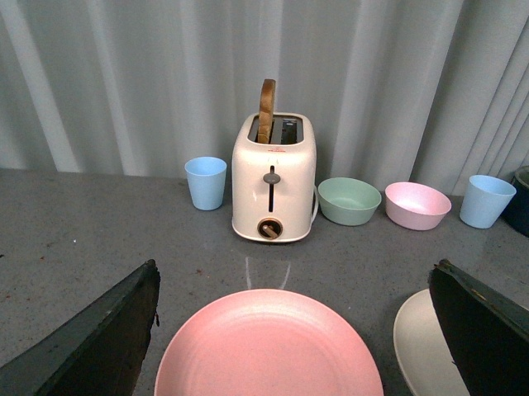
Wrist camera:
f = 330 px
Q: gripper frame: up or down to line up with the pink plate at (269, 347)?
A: down
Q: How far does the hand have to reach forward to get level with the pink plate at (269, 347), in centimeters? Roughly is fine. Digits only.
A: 18
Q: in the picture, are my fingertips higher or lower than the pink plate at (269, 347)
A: higher
